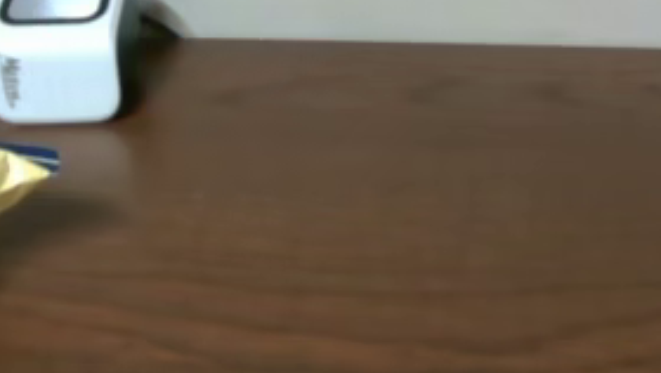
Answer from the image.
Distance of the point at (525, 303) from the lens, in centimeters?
35.2 cm
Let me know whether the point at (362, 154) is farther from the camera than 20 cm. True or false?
true
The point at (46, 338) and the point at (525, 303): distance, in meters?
0.216 m
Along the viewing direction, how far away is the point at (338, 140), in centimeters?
48.1 cm
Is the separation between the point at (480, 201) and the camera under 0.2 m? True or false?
false
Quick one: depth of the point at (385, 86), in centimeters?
54.1 cm
